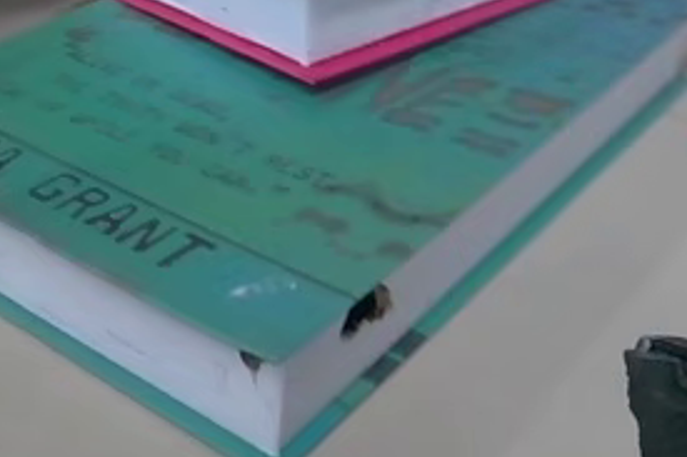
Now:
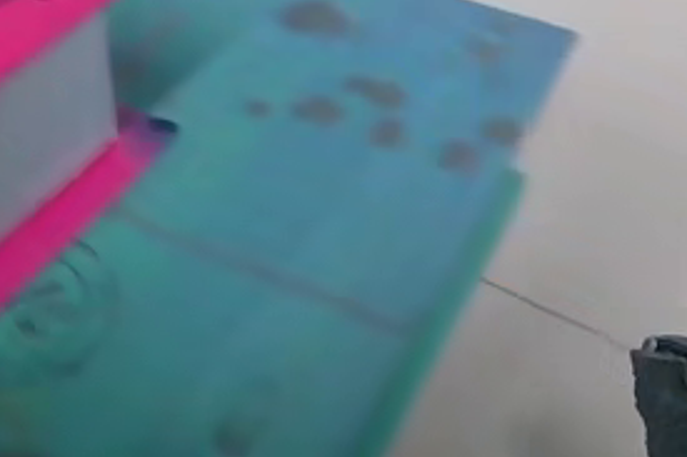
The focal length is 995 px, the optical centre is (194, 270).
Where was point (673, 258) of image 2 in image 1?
out of view
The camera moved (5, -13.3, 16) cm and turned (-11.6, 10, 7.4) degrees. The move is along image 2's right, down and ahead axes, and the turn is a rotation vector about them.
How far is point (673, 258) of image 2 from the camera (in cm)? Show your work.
Match in image 1: out of view, so can't triangulate
Depth by eye ≈ 16.7 cm
